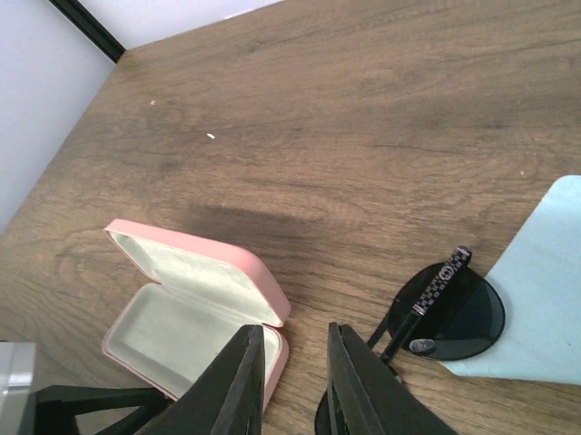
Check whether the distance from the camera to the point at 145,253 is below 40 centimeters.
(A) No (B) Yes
B
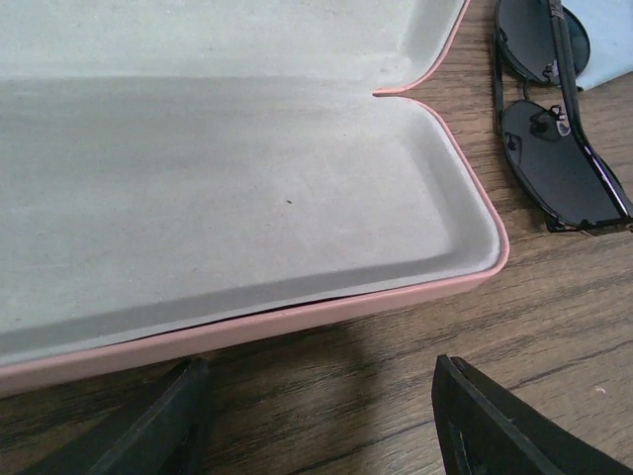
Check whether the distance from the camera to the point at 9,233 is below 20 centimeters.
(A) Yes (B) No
A
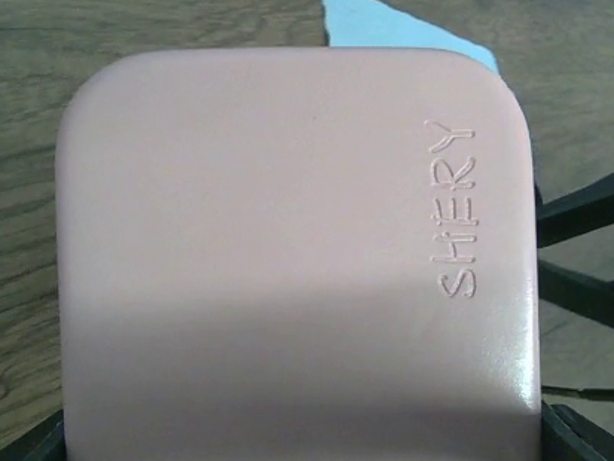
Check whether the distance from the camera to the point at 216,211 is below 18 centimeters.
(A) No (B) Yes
B
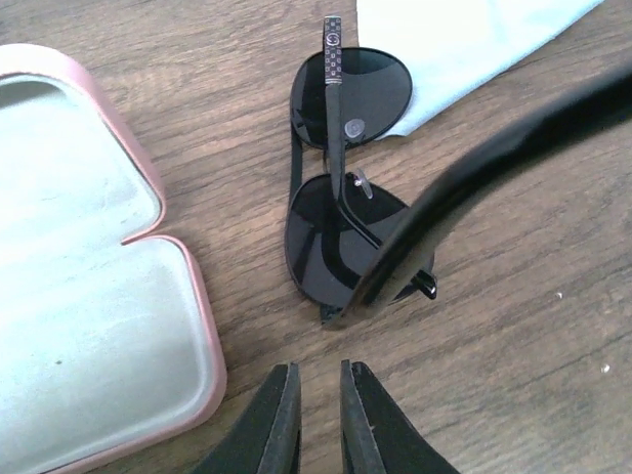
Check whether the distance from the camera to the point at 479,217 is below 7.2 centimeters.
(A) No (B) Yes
A
